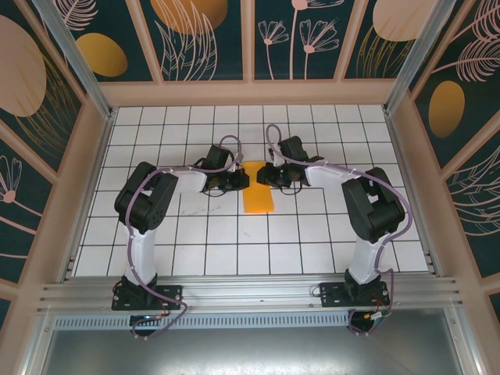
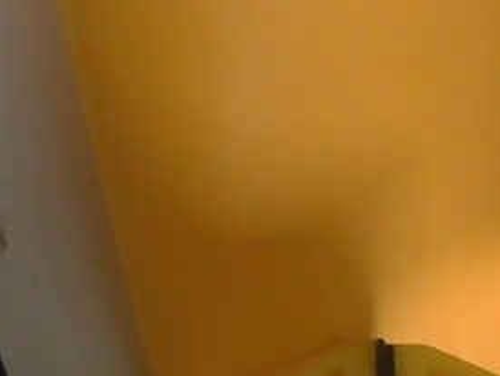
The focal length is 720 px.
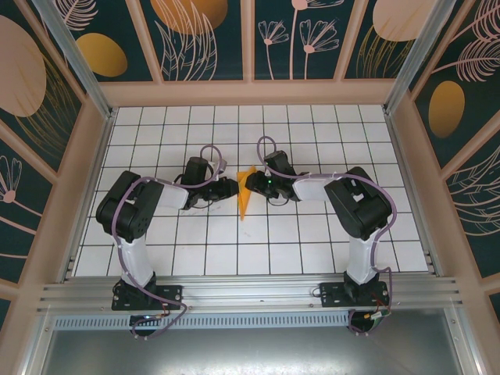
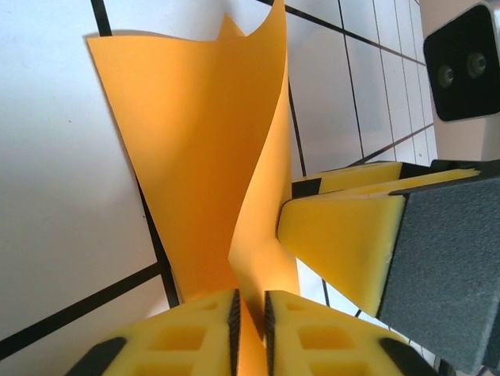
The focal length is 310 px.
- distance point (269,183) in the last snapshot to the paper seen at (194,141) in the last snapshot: 32 mm.
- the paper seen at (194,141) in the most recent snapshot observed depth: 113 mm.
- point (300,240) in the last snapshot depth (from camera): 103 mm.
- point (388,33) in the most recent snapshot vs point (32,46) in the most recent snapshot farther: Point (388,33) in the most recent snapshot.
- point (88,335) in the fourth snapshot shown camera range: 80 mm.
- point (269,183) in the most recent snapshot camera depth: 102 mm.
